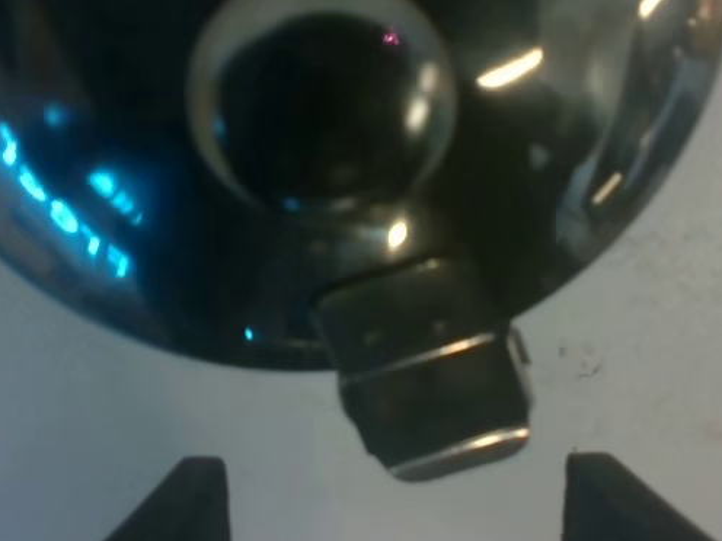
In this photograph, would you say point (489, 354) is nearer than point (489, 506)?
Yes

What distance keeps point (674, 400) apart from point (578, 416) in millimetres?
22

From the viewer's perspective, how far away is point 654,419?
0.689 feet

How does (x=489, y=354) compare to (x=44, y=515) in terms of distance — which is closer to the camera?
(x=489, y=354)

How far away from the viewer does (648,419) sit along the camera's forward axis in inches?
8.26

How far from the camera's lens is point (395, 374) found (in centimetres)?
9.2

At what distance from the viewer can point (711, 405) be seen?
208 mm

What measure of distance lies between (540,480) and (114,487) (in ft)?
0.343

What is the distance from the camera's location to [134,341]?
19.1cm

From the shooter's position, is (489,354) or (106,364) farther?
(106,364)

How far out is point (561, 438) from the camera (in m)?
0.212

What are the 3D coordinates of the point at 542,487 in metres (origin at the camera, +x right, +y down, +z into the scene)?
(0.045, 0.054, 0.220)

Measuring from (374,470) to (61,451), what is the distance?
0.075 meters

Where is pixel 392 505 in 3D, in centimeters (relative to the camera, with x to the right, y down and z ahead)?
(0.8, 5.9, 22.3)

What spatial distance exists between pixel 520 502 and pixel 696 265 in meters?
0.075

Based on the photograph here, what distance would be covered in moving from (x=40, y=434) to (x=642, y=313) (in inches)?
5.57

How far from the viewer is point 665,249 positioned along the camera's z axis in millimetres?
187

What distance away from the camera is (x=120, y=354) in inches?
7.86

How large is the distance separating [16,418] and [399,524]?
0.316 ft

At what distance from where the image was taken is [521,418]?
9.3 centimetres

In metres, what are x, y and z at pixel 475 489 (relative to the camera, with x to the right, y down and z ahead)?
(0.028, 0.054, 0.220)
